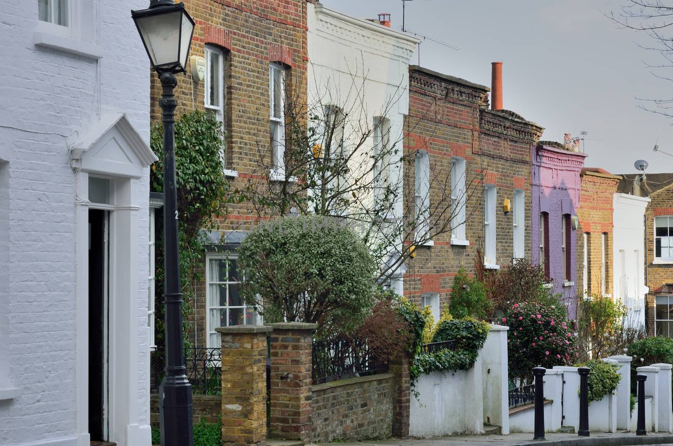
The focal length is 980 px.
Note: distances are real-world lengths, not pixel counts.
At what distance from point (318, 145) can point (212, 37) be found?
2441 mm

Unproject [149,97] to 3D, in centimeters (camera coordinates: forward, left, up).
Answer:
(1235, 237, 159)

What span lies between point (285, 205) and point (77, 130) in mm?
5137

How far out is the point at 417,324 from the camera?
48.9 feet

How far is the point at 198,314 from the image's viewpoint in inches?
597

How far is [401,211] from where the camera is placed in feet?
69.3

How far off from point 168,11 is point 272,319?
6241 millimetres

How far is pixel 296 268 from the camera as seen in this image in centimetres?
1303

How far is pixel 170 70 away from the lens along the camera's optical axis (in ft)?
27.4

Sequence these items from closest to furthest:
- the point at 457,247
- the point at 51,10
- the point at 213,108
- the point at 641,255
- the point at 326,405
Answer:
the point at 51,10 → the point at 326,405 → the point at 213,108 → the point at 457,247 → the point at 641,255

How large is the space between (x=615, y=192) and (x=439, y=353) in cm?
2226

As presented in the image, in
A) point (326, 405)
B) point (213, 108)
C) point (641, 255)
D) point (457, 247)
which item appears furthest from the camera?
point (641, 255)

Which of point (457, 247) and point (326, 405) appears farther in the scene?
point (457, 247)

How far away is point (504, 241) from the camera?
26154mm

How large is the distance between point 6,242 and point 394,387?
22.9 ft

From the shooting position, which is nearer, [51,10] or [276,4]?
[51,10]

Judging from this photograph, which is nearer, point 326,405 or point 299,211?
point 326,405

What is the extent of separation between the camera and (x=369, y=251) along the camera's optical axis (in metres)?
15.1

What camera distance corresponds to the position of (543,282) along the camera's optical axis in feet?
85.7

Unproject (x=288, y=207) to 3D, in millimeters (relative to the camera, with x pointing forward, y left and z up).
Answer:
(15704, 773, 245)

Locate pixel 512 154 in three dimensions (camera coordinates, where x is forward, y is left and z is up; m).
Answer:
(26.87, -4.84, 1.88)

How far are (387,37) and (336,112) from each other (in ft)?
16.6

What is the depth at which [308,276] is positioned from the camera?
1310cm
